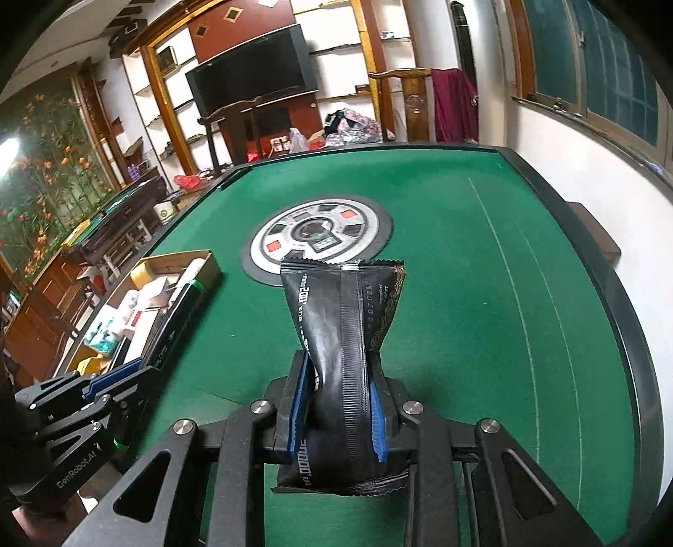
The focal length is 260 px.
Estimate depth: the spot at pixel x=346, y=216. (Unit: cm) Round it.
40 cm
Which of these two is further from the camera: the spot at pixel x=469, y=122, the spot at pixel x=321, y=305?
the spot at pixel x=469, y=122
Which of the spot at pixel x=289, y=328 or the spot at pixel x=170, y=175 is the shorter distance from the camera?
the spot at pixel x=289, y=328
Which one is more distant from the lens: the spot at pixel x=242, y=83 or the spot at pixel x=548, y=297?
the spot at pixel x=242, y=83
I want to know how far the spot at pixel x=289, y=328 is from the spot at pixel x=346, y=216. (Unit: cm) Round it.
21 cm
